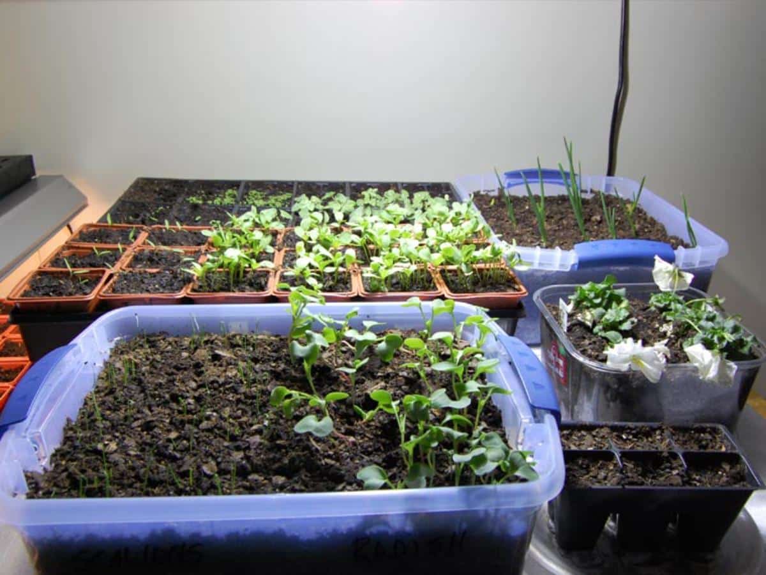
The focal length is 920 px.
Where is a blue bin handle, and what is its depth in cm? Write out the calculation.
Pixel: (621, 253)
Edges: (577, 254), (674, 252)
Size in pixels = √((674 − 577)² + (254 − 252)²) = 97 px
Real size ≈ 11.4 cm
Distance = focal length × real size / size in pixels = 920 × 11.4 / 97 = 108.1 cm
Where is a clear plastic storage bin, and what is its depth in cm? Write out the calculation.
Pixel: (600, 250)
Edges: (457, 193), (724, 255)
Size in pixels = √((724 − 457)² + (255 − 193)²) = 274 px
Real size ≈ 32.9 cm
Distance = focal length × real size / size in pixels = 920 × 32.9 / 274 = 110.5 cm
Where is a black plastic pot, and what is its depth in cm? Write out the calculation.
Pixel: (650, 499)
Edges: (549, 505), (762, 486)
Size in pixels = √((762 − 549)² + (505 − 486)²) = 214 px
Real size ≈ 19.2 cm
Distance = focal length × real size / size in pixels = 920 × 19.2 / 214 = 82.5 cm
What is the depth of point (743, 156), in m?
1.462
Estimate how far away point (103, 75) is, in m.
1.288
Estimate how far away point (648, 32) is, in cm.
133.7
